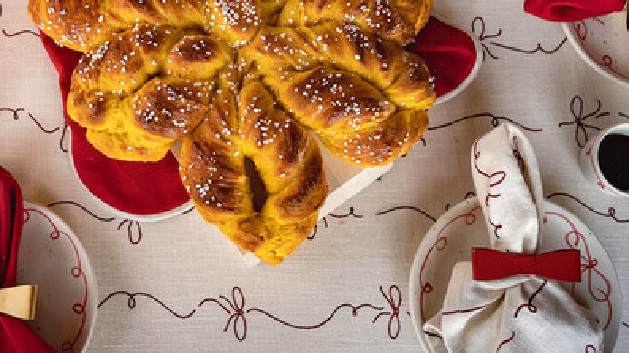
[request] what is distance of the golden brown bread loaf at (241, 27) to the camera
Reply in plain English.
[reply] That's 917 millimetres.
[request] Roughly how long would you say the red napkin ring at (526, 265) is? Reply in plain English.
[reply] That's around 92 millimetres.
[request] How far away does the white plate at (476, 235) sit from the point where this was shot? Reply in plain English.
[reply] The depth is 990 millimetres.
